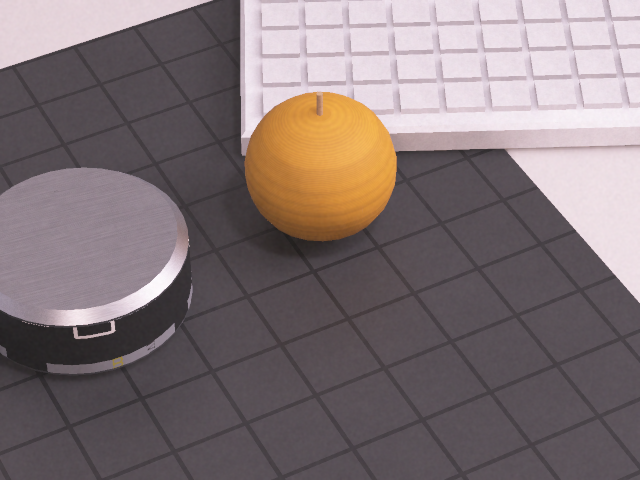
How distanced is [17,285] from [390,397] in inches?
5.66

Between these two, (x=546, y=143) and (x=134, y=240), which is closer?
(x=134, y=240)

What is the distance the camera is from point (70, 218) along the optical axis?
80.0 cm

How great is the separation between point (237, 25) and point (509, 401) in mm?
248

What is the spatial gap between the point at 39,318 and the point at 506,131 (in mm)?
219

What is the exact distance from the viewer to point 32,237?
79.3cm

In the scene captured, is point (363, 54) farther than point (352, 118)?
Yes

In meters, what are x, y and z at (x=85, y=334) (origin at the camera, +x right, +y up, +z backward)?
(-0.086, -0.035, -0.769)

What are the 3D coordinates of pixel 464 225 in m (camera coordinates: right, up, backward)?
(0.058, 0.006, -0.845)

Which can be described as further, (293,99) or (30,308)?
(293,99)

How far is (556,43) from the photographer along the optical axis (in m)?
0.90

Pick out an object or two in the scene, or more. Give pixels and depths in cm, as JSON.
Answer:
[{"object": "can", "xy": [90, 271], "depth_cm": 77.9}]

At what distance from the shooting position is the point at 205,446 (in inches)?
30.08

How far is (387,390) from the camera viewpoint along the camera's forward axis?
783mm

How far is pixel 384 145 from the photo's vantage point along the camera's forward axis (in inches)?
32.11

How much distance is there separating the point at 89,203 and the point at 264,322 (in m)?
0.08

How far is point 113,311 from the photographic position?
76.8 cm

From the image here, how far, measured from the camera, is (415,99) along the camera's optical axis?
34.45 inches
